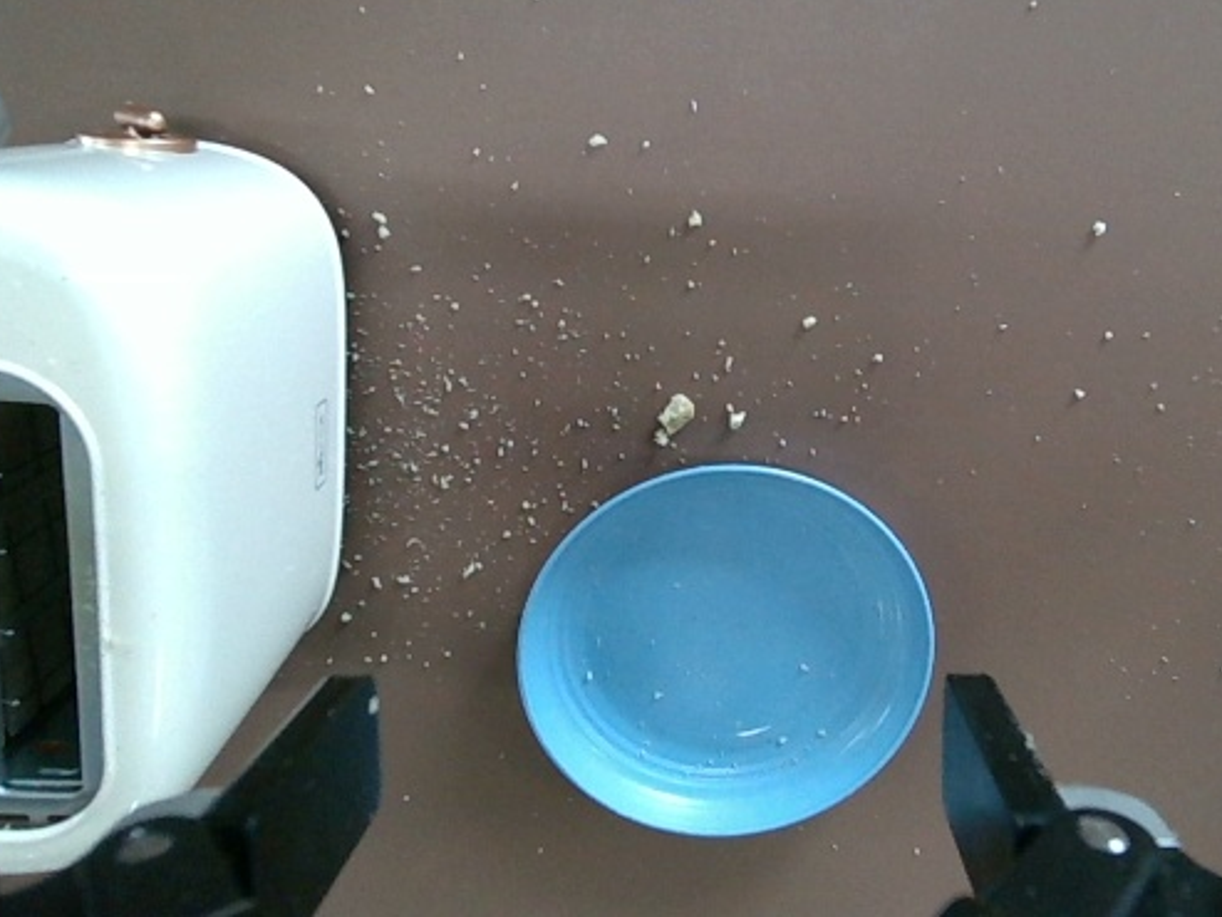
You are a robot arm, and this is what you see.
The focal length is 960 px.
Width of the blue plate near (722, 648) please. [centimeters] Reply in plain English.
Answer: Roughly 19.7 centimeters.
I'm wondering how far the blue plate near (722, 648) is from the white toaster near (149, 447). [centimeters] Reply in plain English.
Answer: About 28.5 centimeters.
Report the depth value at the white toaster near (149, 447). [centimeters] Reply in plain English.
Answer: About 27.1 centimeters.
